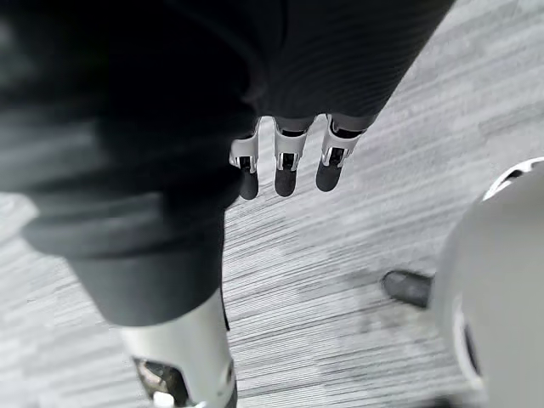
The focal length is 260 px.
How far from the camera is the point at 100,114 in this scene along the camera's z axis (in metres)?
0.042

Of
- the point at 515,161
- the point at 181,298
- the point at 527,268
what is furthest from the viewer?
the point at 515,161

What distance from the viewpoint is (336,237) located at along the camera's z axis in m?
0.585

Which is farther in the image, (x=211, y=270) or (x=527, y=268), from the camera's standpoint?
(x=527, y=268)

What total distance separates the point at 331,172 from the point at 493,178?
0.511 meters

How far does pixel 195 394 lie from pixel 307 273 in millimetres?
534

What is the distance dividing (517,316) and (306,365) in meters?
0.528

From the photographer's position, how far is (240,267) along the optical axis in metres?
0.661

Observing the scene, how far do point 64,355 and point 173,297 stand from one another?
109.3 centimetres

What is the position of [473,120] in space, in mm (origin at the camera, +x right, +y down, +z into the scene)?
(422, -192, 520)

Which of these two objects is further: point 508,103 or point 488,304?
point 508,103

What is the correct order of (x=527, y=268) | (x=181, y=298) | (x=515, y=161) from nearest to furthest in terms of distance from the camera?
(x=181, y=298) < (x=527, y=268) < (x=515, y=161)

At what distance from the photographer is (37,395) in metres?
0.854

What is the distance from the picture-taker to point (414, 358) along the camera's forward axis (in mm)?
505

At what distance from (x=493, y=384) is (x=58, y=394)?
116.8 cm

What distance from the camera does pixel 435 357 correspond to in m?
0.493

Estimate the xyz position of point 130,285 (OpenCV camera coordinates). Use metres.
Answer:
(-0.034, 0.018, 0.063)

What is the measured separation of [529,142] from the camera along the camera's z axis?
482mm

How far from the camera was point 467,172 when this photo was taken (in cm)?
51.2

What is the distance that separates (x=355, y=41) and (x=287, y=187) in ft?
0.470

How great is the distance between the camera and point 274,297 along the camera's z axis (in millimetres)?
619

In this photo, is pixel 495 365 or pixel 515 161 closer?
pixel 495 365

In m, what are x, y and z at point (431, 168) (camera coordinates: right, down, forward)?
(0.345, -0.095, 0.534)
